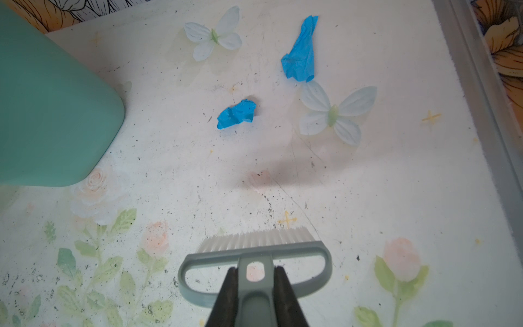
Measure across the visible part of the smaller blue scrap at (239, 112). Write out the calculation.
Actual span ≈ 5.9 cm
Edge pixels: (217, 118), (255, 108)
Span in the image = √((255 - 217)² + (118 - 108)²) = 39 px
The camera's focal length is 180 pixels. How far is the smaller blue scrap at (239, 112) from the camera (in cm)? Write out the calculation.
Distance = focal length × actual span / span in the image = 180 × 5.9 / 39 = 27.2 cm
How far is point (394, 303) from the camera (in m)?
0.216
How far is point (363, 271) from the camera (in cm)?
22.7
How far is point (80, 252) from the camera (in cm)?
29.5
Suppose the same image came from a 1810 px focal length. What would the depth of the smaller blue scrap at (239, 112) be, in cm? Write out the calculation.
Distance = focal length × actual span / span in the image = 1810 × 5.9 / 39 = 273.8 cm
